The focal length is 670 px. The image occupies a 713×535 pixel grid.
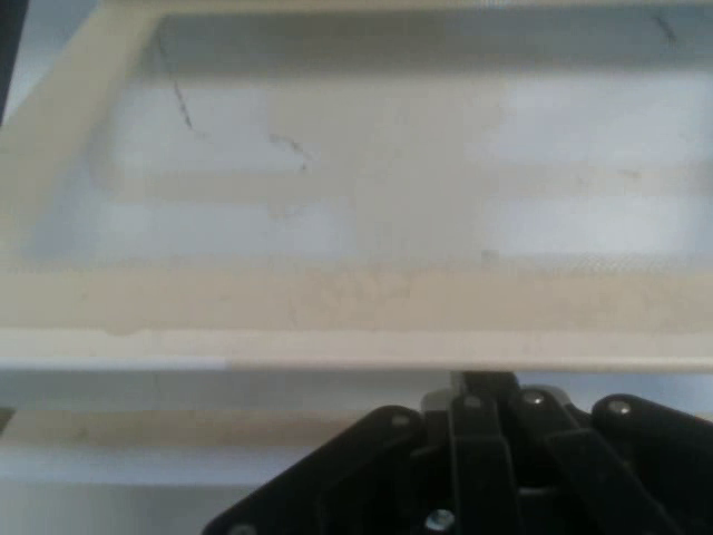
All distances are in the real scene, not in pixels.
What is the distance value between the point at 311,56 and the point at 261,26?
0.033 m

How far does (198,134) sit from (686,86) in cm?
26.6

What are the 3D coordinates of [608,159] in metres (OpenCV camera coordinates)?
(0.134, -0.057, 0.362)

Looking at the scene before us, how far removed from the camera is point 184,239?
0.369m

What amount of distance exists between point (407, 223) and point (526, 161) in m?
0.072

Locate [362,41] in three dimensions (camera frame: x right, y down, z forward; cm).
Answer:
(0.3, -12.5, 37.6)

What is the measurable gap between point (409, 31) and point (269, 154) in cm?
10.3

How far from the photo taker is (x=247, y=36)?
379 mm

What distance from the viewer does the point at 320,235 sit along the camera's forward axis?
1.197 feet

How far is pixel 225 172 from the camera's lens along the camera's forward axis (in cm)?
37.2

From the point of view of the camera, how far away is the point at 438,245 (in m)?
0.360

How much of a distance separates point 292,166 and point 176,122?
70 mm

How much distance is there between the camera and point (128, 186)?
37.3 cm

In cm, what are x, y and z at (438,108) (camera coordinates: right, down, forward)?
(4.4, -8.7, 37.0)

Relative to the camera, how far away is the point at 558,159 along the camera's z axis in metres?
0.363

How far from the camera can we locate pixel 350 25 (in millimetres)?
377

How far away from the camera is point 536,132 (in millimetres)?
366

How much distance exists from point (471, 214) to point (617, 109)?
97 mm
